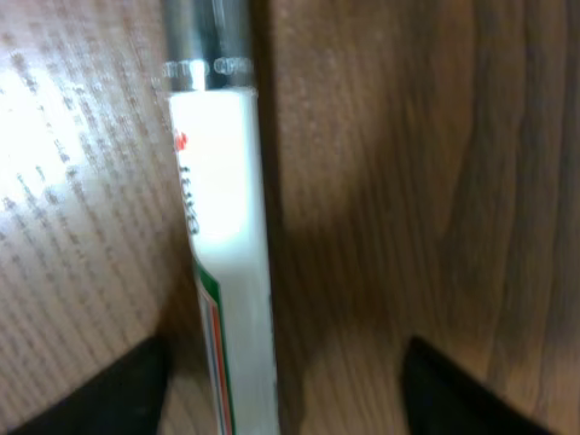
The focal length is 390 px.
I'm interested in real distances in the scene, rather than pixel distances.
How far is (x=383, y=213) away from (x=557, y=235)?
0.162 ft

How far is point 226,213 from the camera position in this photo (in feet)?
0.23

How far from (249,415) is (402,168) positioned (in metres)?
0.07

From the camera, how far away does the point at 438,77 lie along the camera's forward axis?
0.08 meters

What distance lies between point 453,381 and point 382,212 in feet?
0.12

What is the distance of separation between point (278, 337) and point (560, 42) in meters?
0.09

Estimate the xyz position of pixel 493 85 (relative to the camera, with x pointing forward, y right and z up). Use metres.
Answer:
(0.086, 0.044, 0.029)

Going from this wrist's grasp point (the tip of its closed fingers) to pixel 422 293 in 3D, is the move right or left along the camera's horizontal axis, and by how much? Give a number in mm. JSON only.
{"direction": "right", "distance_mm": 37}

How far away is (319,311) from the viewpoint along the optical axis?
0.323 ft

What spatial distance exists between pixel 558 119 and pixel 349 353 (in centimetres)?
7.6

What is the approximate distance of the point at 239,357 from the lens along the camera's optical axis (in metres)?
0.08

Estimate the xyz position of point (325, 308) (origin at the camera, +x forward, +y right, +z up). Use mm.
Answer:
(98, 9, -23)

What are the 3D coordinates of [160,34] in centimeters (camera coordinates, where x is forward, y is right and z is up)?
(7.3, -2.4, 3.4)

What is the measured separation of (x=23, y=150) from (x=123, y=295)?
3.7cm

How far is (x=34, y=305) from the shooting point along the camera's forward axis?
8.7cm

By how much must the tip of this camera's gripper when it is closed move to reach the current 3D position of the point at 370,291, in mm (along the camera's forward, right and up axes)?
(4, 23, 15)

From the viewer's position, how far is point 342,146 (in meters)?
0.09

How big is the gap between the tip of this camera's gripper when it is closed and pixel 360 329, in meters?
0.02

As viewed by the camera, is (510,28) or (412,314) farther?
(412,314)

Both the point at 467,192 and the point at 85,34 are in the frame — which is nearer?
the point at 85,34

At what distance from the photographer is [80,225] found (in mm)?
82

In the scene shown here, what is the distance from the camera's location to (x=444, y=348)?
0.359 ft

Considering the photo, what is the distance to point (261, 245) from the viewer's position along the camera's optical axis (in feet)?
0.25

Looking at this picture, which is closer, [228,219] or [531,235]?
[228,219]

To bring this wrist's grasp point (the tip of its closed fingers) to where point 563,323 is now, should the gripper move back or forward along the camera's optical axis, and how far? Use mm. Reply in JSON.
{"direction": "forward", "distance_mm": 19}
